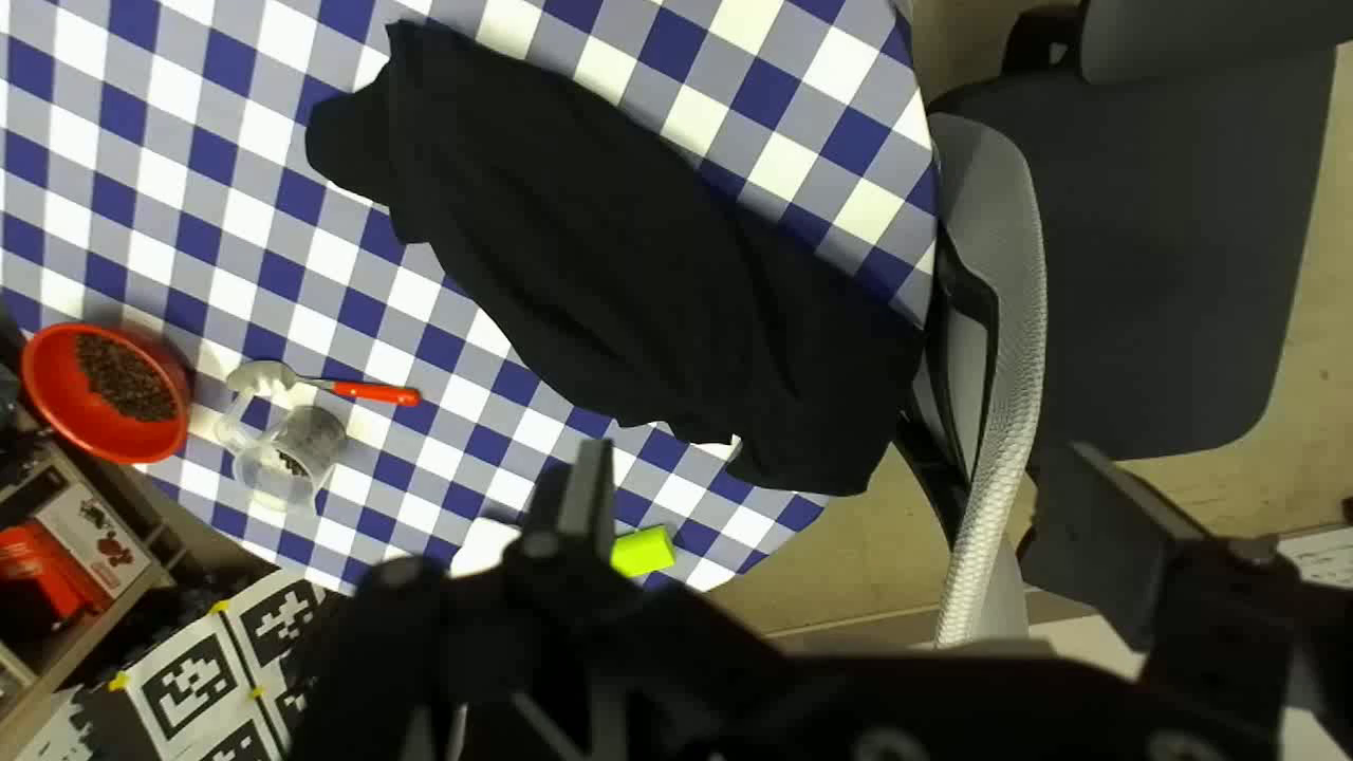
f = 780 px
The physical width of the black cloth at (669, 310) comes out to 22.1 centimeters.
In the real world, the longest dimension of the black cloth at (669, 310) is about 53.3 centimeters.
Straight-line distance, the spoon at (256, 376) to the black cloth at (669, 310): 42.8 centimeters.
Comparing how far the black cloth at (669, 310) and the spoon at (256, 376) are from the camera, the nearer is the black cloth.
